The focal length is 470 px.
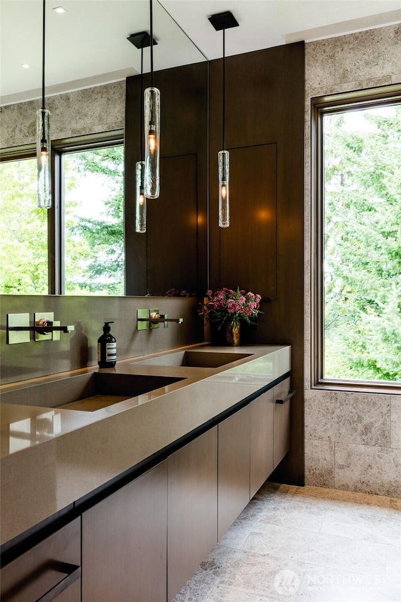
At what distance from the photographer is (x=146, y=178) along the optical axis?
1.94 m

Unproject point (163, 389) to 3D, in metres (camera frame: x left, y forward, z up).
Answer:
(0.12, 1.48, -0.28)

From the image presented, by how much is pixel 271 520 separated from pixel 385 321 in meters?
1.39

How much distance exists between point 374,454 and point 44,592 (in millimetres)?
2394

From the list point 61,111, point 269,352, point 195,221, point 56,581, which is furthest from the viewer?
point 195,221

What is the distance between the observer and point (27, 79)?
1612 mm

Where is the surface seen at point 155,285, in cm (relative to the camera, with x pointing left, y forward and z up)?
(25, 260, 9)

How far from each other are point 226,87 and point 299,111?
542 mm

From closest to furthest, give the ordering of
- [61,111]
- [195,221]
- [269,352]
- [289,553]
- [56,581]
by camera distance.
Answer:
1. [56,581]
2. [61,111]
3. [289,553]
4. [269,352]
5. [195,221]

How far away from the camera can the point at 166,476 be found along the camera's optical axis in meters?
1.42

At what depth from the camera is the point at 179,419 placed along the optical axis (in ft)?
4.85

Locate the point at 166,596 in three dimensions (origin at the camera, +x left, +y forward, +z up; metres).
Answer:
(0.10, 1.43, -0.90)

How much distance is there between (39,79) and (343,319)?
225cm

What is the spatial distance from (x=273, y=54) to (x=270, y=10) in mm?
431

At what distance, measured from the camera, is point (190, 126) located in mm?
3027

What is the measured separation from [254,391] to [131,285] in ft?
2.63

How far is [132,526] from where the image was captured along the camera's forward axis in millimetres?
1240

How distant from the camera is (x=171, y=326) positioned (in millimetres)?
2734

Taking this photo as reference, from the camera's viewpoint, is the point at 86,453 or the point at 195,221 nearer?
the point at 86,453

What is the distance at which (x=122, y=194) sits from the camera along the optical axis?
7.32 ft

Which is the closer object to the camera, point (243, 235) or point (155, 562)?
point (155, 562)

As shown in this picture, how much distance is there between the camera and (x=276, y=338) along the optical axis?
3078 millimetres

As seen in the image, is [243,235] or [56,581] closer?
[56,581]
